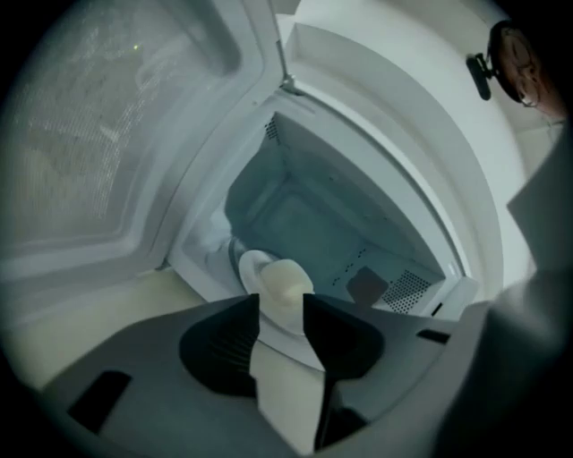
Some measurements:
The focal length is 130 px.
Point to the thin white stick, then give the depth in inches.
Thin white stick not visible
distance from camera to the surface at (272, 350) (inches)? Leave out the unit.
5.6
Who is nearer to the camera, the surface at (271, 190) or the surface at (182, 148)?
surface at (182, 148)
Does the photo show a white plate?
Yes
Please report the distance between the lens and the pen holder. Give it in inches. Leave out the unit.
Pen holder not found
